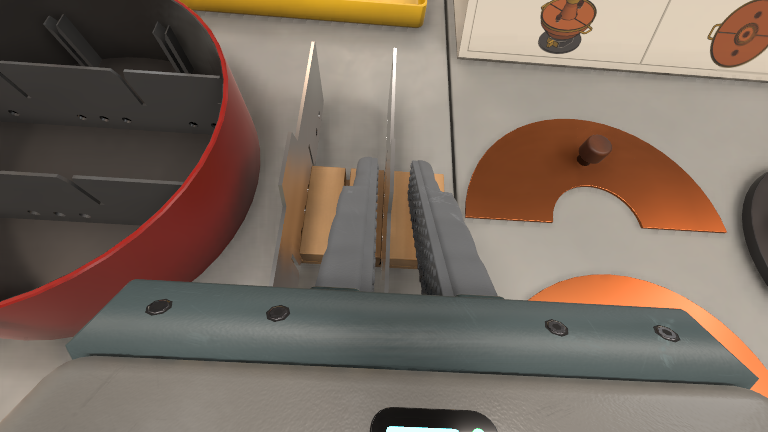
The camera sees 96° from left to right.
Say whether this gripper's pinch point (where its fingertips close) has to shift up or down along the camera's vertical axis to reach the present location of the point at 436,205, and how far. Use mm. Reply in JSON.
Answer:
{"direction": "down", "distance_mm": 18}

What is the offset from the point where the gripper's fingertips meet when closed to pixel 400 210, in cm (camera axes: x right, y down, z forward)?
(0.8, 1.8, 8.2)

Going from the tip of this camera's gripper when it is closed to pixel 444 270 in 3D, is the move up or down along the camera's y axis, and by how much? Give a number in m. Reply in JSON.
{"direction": "down", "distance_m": 0.040}

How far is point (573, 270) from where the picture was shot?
306 millimetres

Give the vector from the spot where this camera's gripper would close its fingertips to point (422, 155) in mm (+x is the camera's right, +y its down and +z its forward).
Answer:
(33, -38, 139)

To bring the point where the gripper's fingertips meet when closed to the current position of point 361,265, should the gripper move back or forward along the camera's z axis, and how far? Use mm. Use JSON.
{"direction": "back", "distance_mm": 101}

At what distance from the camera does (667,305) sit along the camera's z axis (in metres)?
0.29

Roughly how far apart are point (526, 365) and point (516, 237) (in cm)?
26.8

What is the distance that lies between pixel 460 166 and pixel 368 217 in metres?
0.23

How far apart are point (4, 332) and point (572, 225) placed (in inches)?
17.00

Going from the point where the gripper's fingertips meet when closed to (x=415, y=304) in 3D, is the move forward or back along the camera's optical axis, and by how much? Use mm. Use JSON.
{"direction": "back", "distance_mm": 130}

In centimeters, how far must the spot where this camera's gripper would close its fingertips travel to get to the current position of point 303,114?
10.0

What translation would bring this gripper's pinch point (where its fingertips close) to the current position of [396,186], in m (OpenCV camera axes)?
(0.005, -0.003, 0.091)

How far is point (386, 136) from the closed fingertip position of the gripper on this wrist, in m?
0.15

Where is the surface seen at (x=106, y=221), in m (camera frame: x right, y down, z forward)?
(-0.231, 0.005, 0.289)

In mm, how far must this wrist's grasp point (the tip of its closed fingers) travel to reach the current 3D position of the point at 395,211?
84

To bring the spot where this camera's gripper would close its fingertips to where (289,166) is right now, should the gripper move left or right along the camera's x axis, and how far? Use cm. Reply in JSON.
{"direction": "left", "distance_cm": 6.7}

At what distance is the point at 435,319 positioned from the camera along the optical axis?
0.07m

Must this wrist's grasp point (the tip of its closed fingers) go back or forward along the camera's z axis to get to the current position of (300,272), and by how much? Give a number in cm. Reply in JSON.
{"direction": "forward", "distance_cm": 8.4}

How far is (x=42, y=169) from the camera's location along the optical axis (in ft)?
1.02
